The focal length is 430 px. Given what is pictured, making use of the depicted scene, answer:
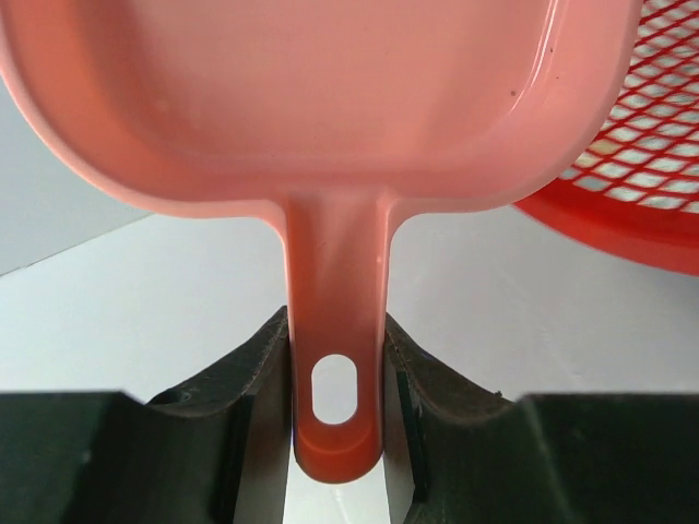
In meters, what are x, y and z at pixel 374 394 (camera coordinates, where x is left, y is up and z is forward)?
(-0.009, -0.036, 0.120)

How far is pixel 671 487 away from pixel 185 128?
0.381 ft

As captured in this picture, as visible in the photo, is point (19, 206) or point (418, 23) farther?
point (19, 206)

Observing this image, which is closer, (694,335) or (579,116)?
(579,116)

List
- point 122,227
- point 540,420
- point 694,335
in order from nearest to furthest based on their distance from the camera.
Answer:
point 540,420
point 694,335
point 122,227

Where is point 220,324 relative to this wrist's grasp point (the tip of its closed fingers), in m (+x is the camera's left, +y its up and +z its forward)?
(0.096, -0.029, 0.195)

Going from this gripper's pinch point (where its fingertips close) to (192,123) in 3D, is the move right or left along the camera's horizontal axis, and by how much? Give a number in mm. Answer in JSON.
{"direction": "left", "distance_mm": 37}

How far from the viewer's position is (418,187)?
0.11 metres

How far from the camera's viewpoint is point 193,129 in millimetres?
112

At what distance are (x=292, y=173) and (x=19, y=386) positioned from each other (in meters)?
0.33

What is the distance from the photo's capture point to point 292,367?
114mm

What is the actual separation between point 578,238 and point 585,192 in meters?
0.02

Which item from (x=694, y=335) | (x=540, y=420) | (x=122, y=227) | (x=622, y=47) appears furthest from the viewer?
(x=122, y=227)

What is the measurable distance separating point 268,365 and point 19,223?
1.168ft

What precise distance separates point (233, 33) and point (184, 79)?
1.7 cm

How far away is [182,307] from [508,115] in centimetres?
30.4

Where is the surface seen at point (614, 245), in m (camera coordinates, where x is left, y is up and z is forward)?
(-0.083, 0.006, 0.129)

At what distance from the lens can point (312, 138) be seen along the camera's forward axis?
11.6cm

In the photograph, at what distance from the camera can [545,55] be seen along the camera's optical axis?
0.367 ft

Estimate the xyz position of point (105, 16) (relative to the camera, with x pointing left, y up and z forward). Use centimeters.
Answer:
(5.6, 5.9, 10.1)

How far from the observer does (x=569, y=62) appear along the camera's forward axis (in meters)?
0.10

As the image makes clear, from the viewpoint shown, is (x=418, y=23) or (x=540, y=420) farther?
(x=418, y=23)

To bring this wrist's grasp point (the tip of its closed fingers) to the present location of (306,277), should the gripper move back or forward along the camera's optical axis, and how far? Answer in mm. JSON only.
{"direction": "back", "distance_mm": 39}

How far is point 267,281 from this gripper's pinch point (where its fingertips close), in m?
0.23

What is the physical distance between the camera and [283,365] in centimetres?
10.2

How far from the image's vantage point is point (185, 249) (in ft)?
1.26

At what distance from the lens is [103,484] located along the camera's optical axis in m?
0.03
